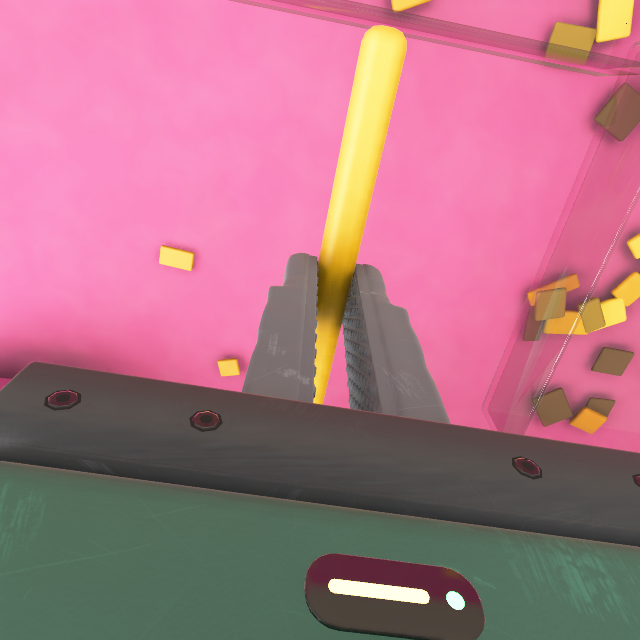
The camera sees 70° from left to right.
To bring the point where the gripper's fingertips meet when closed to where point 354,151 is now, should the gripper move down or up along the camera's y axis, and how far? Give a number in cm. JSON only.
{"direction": "up", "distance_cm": 4.2}

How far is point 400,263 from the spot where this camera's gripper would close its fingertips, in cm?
28.7

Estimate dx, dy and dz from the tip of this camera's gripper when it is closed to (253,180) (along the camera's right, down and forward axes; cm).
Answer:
(-6.6, -11.5, 23.7)

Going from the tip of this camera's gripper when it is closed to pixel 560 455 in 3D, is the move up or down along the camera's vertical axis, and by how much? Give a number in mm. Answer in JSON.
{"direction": "down", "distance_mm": 36}

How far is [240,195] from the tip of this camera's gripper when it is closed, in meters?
0.28

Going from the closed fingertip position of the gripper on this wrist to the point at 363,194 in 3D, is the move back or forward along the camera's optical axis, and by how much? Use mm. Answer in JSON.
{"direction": "back", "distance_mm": 29}

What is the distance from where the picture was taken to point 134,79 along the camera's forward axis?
0.39 meters

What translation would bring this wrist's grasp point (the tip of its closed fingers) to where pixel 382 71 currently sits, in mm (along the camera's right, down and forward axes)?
(15, -62, -46)

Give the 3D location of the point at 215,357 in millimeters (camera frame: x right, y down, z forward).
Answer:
(-116, 42, 509)

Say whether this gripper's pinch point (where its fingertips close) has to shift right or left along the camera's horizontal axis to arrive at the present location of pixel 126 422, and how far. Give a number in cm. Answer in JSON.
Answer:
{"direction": "left", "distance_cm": 3.2}

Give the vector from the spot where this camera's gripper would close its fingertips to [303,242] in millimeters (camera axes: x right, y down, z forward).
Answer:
(-20, -63, 264)

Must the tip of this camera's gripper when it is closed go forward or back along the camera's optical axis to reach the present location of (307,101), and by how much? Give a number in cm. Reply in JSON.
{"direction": "forward", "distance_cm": 20.7}

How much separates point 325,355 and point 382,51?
0.11 meters

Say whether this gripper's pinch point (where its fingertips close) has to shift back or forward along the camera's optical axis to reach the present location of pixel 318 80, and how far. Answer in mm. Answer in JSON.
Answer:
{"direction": "forward", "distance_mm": 200}

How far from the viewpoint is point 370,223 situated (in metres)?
0.44

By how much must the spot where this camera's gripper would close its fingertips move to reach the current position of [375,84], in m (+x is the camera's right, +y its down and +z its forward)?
(0.013, -0.059, -0.045)

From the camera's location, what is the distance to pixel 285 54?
0.38 meters

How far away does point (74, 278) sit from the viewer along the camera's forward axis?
46.7 cm
